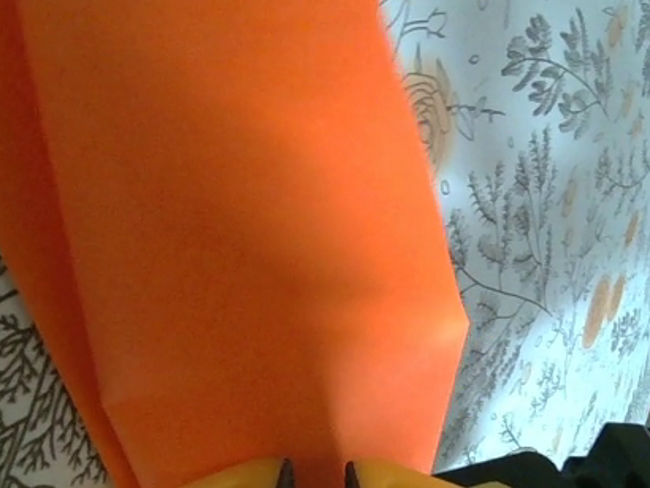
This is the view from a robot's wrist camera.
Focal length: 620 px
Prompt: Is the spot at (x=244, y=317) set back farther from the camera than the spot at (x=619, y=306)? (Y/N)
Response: N

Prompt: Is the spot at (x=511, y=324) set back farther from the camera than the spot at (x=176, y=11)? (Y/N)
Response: Y

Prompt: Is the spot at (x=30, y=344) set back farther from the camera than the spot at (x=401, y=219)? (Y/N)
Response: N

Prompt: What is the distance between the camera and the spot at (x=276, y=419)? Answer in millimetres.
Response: 88 mm

